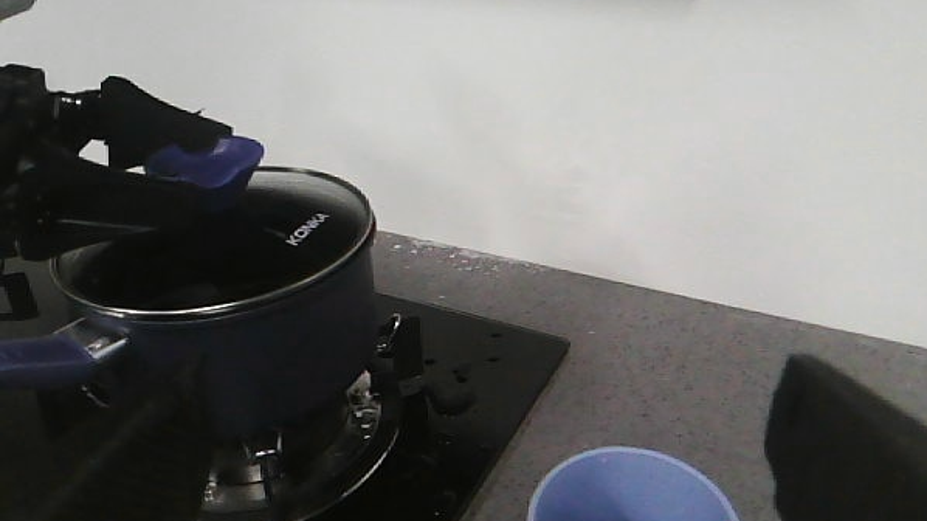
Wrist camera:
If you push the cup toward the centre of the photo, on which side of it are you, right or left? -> right
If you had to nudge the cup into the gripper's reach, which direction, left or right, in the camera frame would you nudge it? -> left
